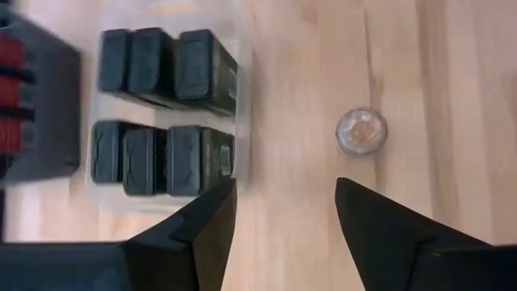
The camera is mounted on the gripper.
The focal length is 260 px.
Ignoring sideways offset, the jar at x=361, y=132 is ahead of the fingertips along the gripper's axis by 116 mm.
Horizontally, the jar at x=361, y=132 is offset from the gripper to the right.
